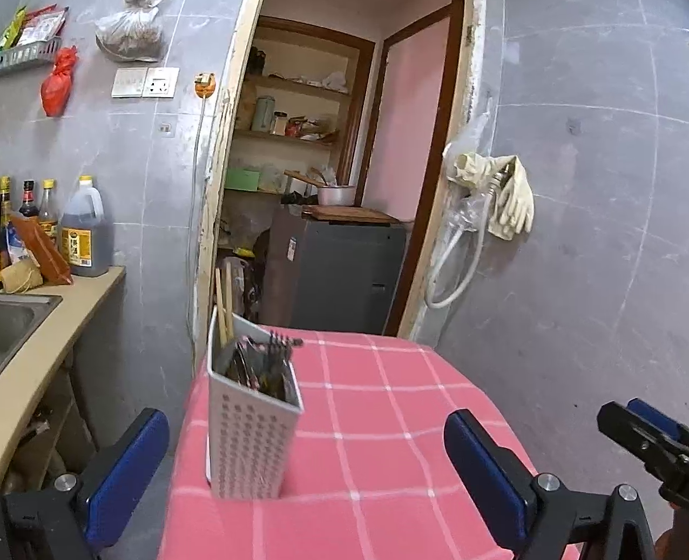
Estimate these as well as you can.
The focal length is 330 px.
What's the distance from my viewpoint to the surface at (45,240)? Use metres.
It's 0.50 m away.
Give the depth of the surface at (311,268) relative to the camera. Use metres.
Maybe 1.35 m.
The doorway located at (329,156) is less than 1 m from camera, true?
no
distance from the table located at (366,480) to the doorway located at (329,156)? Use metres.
My estimate is 2.17 m.
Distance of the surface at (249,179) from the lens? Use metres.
Estimated at 1.89 m.
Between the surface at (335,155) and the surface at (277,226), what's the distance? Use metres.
About 0.83 m.
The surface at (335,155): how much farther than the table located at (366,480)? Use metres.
1.82 m.
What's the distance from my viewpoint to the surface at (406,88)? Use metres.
1.59 m, roughly.
